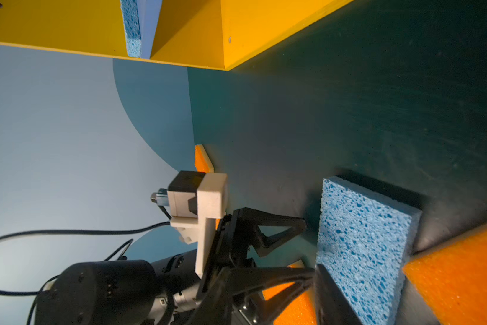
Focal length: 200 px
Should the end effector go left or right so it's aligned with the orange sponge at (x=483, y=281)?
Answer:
right
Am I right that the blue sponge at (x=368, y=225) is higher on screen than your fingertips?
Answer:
yes
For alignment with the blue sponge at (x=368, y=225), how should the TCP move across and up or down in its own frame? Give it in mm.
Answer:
81 millimeters to the right and 25 millimeters down
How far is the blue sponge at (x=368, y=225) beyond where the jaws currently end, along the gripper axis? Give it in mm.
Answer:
57 millimeters
